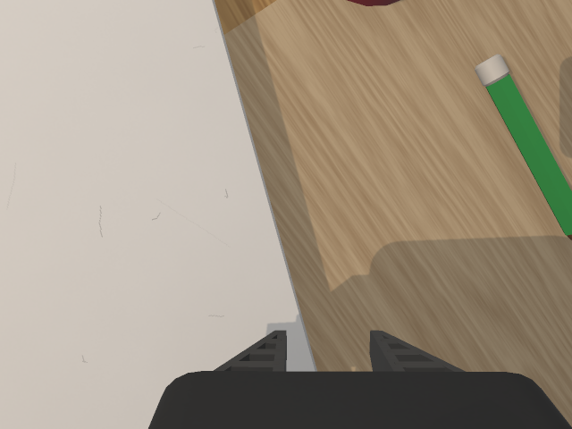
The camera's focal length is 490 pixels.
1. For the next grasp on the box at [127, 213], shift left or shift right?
Left for the box at [127, 213].
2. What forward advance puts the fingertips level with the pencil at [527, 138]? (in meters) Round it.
0.05 m.
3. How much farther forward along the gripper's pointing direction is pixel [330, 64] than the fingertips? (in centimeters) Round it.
I'd say 6 cm.
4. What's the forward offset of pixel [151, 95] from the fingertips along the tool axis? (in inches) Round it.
1 in in the pointing direction.
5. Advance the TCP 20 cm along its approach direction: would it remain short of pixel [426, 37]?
no
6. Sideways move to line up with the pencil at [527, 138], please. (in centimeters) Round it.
About 8 cm to the right, I think.
